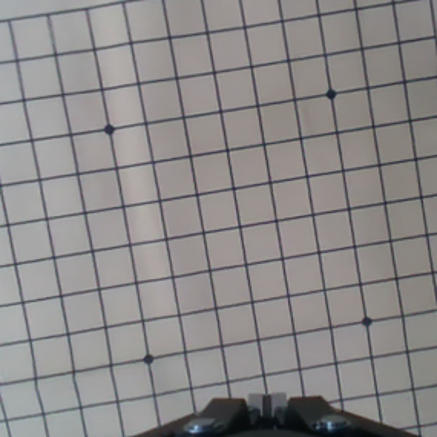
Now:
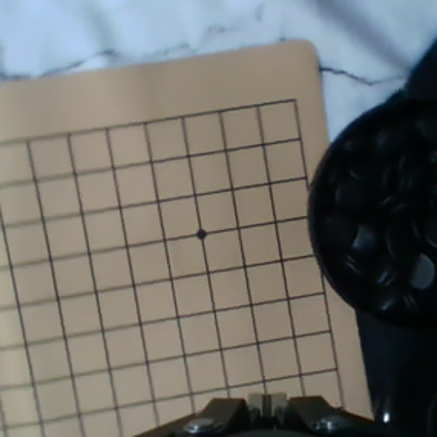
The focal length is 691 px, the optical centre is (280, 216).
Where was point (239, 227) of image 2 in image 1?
[369, 87]
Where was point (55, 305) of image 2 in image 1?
[188, 162]
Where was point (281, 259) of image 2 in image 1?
[409, 120]
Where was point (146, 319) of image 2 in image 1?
[276, 178]
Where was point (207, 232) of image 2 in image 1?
[337, 92]
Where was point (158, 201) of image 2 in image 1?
[289, 60]
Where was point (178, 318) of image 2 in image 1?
[307, 177]
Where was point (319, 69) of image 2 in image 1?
out of view
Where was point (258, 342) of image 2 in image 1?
[385, 202]
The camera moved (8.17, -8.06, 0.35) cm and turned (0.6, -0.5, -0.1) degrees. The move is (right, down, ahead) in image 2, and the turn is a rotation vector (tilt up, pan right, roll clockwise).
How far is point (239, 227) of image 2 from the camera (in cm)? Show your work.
In image 1: (369, 87)
Lens distortion: small
Corrected for the turn = (369, 87) rotated by (-0.6, 0.5, 0.1) degrees = (375, 94)
Disparity in x = 375 - 239 = 136 px
Pixels from centre = 375 - 280 = 95 px
Depth = (focal length * move right - pixels from centre * move ahead) / disparity = (691 * 8.17 - 95 * 0.35) / 136 = (5645.47 - 33.25) / 136 = 5612.22 / 136 = 41.3 cm
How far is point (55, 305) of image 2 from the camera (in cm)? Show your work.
In image 1: (188, 162)
Lens distortion: small
Corrected for the turn = (188, 162) rotated by (-0.6, 0.5, 0.1) degrees = (194, 169)
Disparity in x = 194 - 55 = 139 px
Pixels from centre = 194 - 280 = -86 px
Depth = (focal length * move right - pixels from centre * move ahead) / disparity = (691 * 8.17 - (-86) * 0.35) / 139 = (5645.47 - (-30.1)) / 139 = 5675.57 / 139 = 40.8 cm
